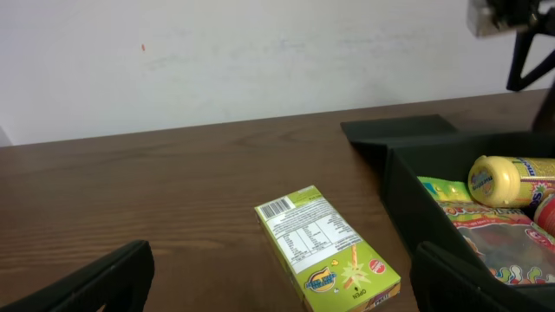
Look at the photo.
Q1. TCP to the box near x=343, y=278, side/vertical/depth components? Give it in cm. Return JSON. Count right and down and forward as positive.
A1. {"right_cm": 5.5, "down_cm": 12.8, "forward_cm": 10.0}

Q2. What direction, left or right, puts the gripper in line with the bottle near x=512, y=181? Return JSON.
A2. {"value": "right"}

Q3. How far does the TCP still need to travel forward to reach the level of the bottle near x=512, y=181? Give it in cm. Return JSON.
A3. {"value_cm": 17.7}

